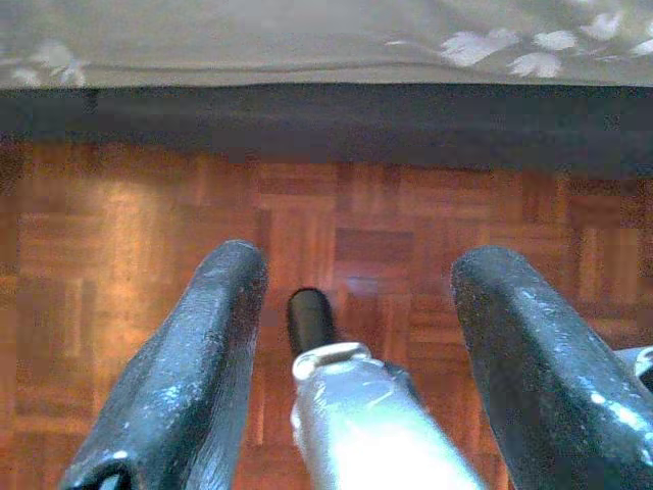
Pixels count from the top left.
> Estimate the camera's range to pixel (612, 356).
About 6.1cm.
> Along the viewing direction, how far away is the parquet floor near (123, 255)?
About 66.6cm.
> Depth estimate for pixel (15, 218), please.
About 67.8cm.
> is pixel (378, 60) nearer to camera compared to pixel (221, 234)
Yes or no?
Yes.
> What's the camera depth reading for pixel (260, 391)?
About 67.6cm.
> I want to know how far pixel (612, 356) is from pixel (272, 59).
About 35.0cm.
> Estimate, in the real 3D scene, the distance from the parquet floor near (123, 255) to pixel (378, 60).
About 52.1cm.
> What is the distance between the camera and pixel (231, 42)?
About 33.3cm.
